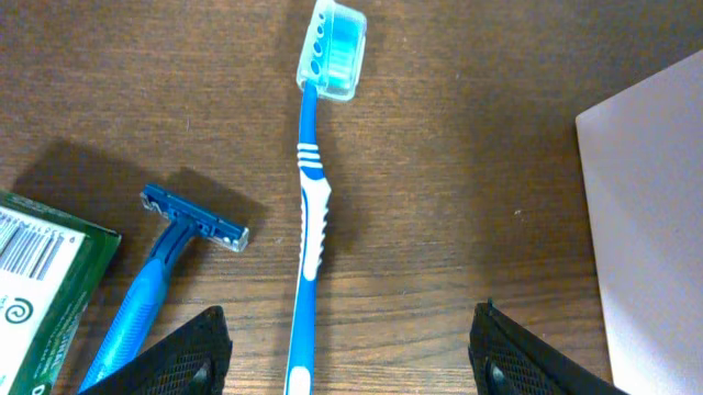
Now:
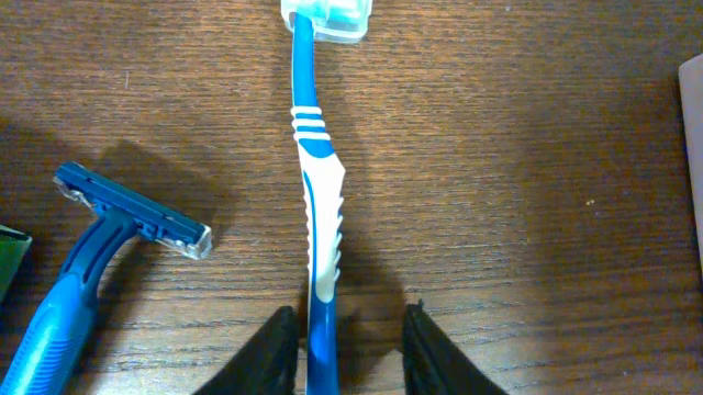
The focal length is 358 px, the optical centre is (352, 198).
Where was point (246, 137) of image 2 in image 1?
[272, 165]
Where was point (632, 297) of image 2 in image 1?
[548, 280]
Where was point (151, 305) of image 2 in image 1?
[202, 286]
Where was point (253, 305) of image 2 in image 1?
[275, 286]
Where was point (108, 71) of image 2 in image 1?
[174, 118]
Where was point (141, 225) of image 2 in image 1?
[201, 226]
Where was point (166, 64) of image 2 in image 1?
[215, 113]
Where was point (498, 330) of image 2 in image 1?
[452, 304]
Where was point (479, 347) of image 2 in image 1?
[439, 316]
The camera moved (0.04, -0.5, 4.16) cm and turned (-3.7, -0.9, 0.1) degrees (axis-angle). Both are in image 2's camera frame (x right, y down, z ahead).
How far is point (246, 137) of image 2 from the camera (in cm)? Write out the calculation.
Same point in image 1: (272, 165)
Lens distortion: small
Corrected for the turn = (272, 165) rotated by (3.7, 0.9, -0.1) degrees = (277, 142)
Disparity in x = 277 − 246 = 31 px
Pixels from centre = 277 − 352 = -75 px
Depth = (focal length × move right − pixels from centre × move ahead) / disparity = (358 × 0.04 − (-75) × 4.16) / 31 = (14.32 − (-312)) / 31 = 326.32 / 31 = 10.5 cm
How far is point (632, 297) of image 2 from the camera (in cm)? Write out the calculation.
Same point in image 1: (548, 280)
Lens distortion: small
Corrected for the turn = (548, 280) rotated by (3.7, 0.9, -0.1) degrees = (553, 256)
Disparity in x = 553 − 632 = -79 px
Pixels from centre = 553 − 352 = 201 px
Depth = (focal length × move right − pixels from centre × move ahead) / disparity = (358 × 0.04 − 201 × 4.16) / (-79) = (14.32 − 836.16) / (-79) = -821.84 / (-79) = 10.4 cm
